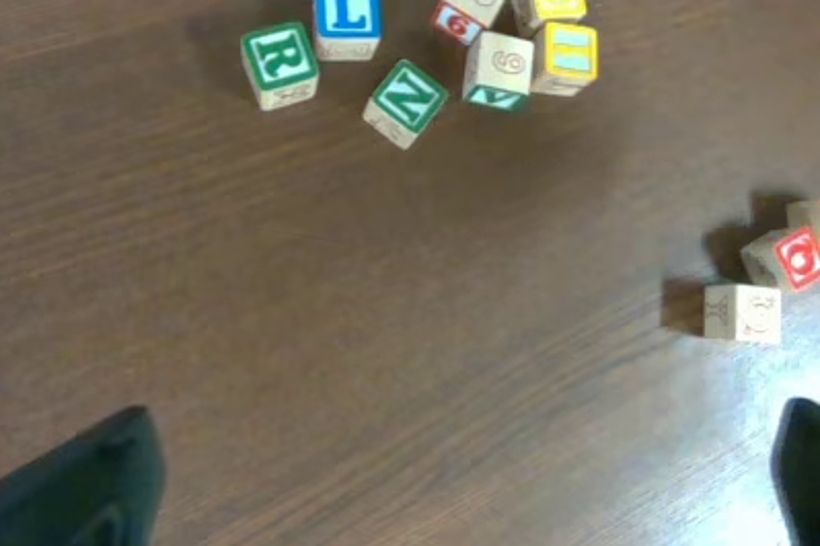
Shifting the blue-faced cube located at <350, 17> which way, left or right in the camera view, would widen the horizontal gap between it and the neighbour cube located at <496, 87>?
[A] right [B] left
[B] left
To set a block down between the blue-faced cube located at <350, 17> and the neighbour cube located at <496, 87> in the image, which side of the neighbour cube located at <496, 87> should it go on, left or right?
[A] right [B] left
[B] left
